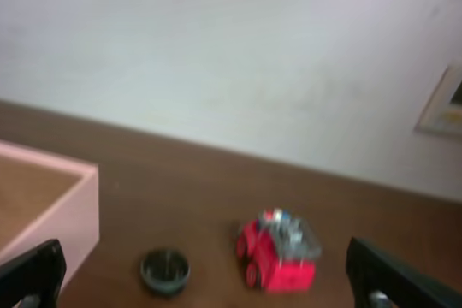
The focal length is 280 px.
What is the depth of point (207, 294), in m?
0.295
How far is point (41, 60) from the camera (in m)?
0.636
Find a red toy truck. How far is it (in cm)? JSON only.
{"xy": [278, 248], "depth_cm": 27.7}
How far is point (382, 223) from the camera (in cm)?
46.6
